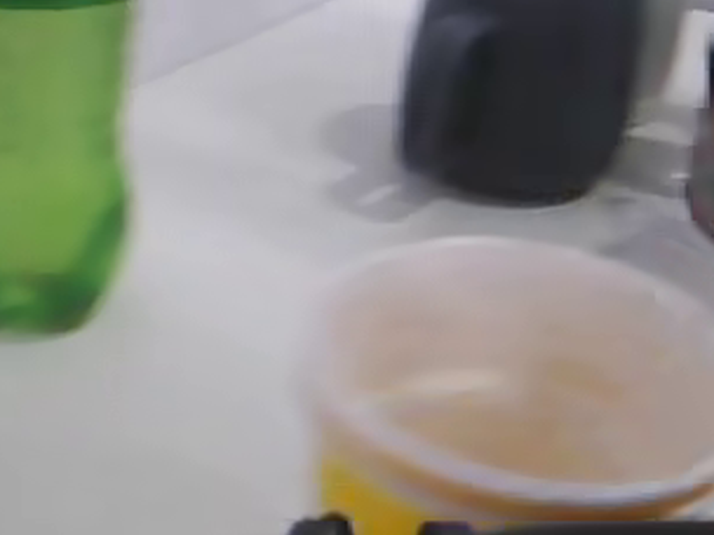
the dark grey mug at (527, 55) camera depth ... 0.400 meters
the spot at (358, 355) camera depth ... 0.202 meters
the spot at (595, 200) camera depth ... 0.440 meters
the spot at (243, 447) camera depth ... 0.285 meters
